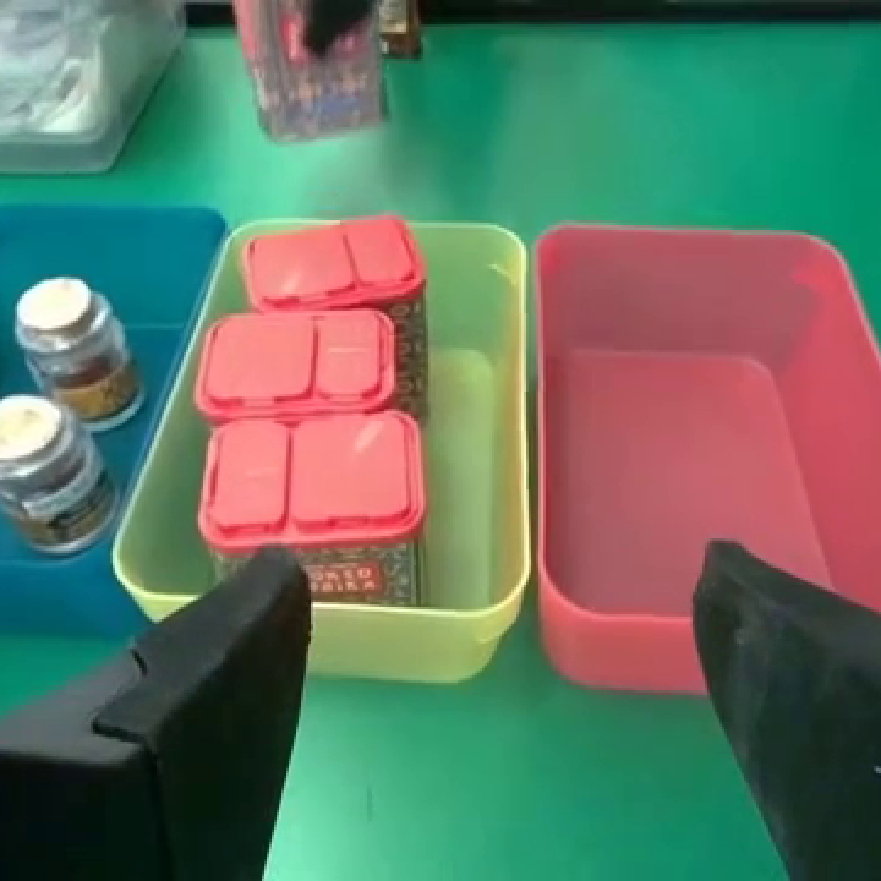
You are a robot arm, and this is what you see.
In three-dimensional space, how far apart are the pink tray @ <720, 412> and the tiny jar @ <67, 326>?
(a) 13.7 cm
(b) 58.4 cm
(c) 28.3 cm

(c) 28.3 cm

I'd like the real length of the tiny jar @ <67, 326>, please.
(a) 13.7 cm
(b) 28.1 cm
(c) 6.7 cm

(c) 6.7 cm

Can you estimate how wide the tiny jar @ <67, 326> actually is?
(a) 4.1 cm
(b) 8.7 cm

(a) 4.1 cm

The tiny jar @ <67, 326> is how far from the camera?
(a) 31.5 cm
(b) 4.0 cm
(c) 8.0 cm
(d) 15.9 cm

(a) 31.5 cm

